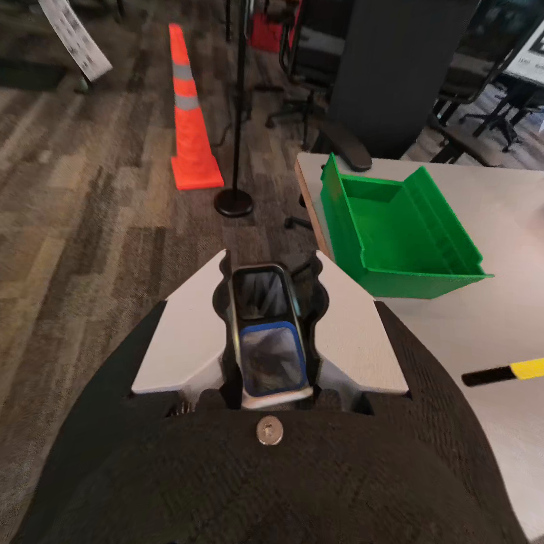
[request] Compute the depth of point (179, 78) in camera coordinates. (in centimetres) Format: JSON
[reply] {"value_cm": 105.4}
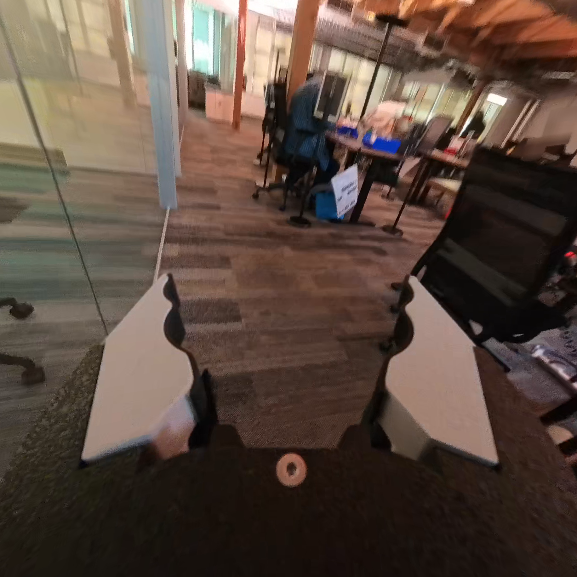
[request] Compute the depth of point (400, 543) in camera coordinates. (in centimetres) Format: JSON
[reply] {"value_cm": 4.0}
